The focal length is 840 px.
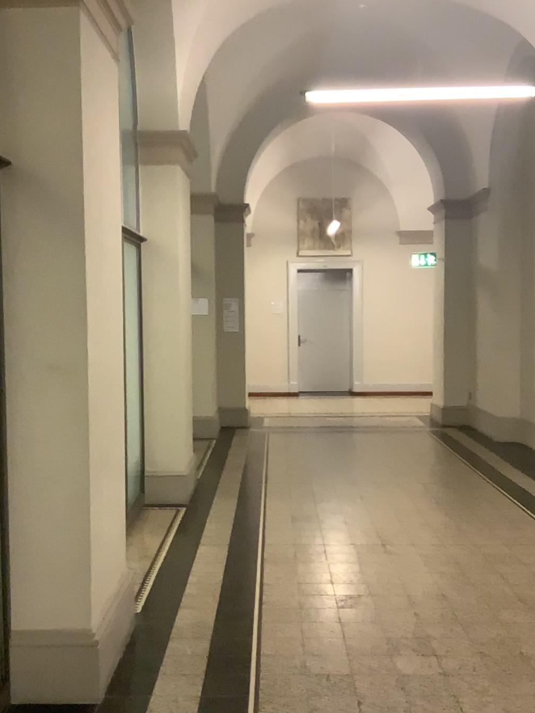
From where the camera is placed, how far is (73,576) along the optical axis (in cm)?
346

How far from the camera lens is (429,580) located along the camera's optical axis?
4.79m

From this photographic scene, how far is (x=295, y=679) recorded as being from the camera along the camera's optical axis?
3.57 meters

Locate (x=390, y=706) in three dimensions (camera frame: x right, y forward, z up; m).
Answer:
(0.48, 3.31, -1.37)

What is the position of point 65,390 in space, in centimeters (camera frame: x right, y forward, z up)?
(-83, 348, -14)

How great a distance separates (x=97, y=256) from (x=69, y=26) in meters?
0.93

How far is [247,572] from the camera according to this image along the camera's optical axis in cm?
499

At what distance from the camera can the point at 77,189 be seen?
3.49 m

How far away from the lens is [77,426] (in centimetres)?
350

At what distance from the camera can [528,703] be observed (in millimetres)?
3345

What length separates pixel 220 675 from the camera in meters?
3.62

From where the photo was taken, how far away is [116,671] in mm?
3655

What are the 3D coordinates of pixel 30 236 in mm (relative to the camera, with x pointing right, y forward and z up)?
(-951, 3372, 481)
